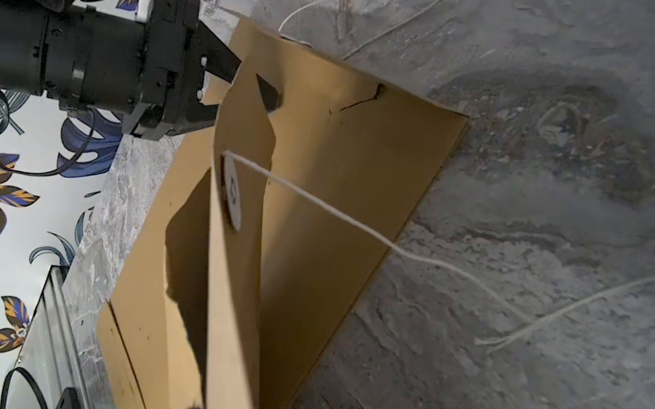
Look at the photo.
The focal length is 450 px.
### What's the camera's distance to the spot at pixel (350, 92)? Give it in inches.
The camera is 11.2 in from the spot at pixel (350, 92).

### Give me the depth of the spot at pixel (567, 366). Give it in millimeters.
I'd say 193 mm.

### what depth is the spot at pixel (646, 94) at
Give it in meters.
Looks like 0.199 m.

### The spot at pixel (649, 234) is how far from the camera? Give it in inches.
Approximately 7.4 in.

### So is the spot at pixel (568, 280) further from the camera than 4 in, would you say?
yes

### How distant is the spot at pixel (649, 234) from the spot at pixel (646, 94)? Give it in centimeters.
Around 4.9 cm, point to point.

